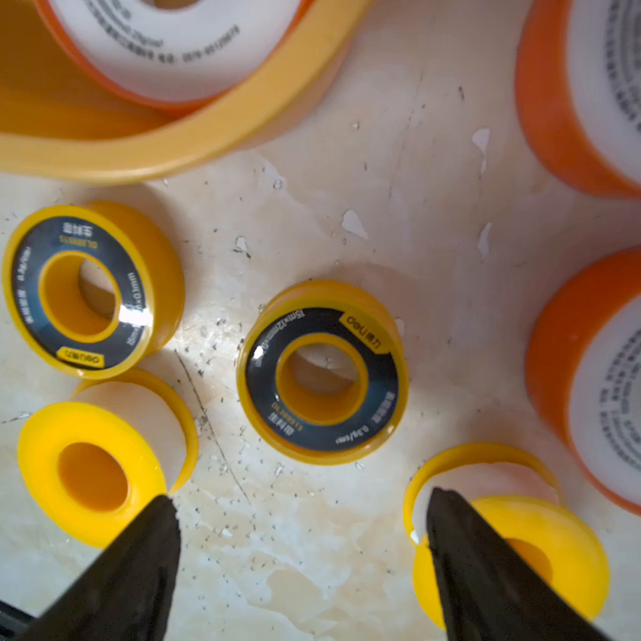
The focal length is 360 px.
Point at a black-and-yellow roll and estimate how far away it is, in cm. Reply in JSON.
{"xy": [93, 345], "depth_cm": 12.2}
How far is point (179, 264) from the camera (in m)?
0.130
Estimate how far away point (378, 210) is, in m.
0.116
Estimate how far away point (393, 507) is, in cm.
14.4
